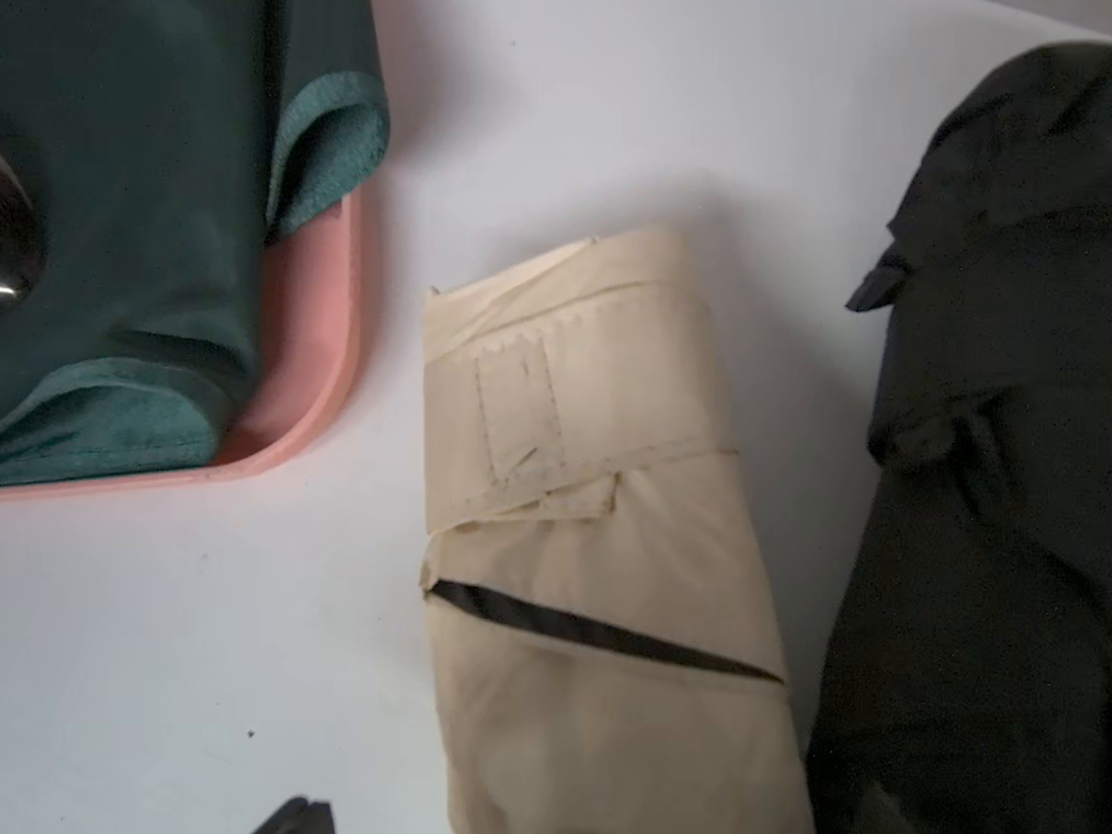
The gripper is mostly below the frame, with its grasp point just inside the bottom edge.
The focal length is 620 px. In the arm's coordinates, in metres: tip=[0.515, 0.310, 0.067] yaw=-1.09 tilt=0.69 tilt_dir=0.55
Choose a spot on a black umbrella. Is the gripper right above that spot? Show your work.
Black umbrella: pixel (1059, 464)
Spot straight below the gripper: (591, 819)
Gap right in the picture: about 0.077 m
Gap up in the picture: about 0.053 m
Picture right, in the arm's axes = (cos(yaw), sin(yaw)) = (cos(-1.09), sin(-1.09)) = (0.462, -0.887)
Picture up, in the arm's axes = (-sin(yaw), cos(yaw)) = (0.887, 0.462)
Move = gap right * picture right + gap up * picture up = 0.077 * (0.462, -0.887) + 0.053 * (0.887, 0.462) = (0.083, -0.044) m
New position = tip + move = (0.515, 0.310) + (0.083, -0.044) = (0.598, 0.266) m
Length of the move = sqrt(0.083^2 + (-0.044)^2) = 0.094 m
Lined up (within 0.02 m)? 0.094 >= 0.02, so no
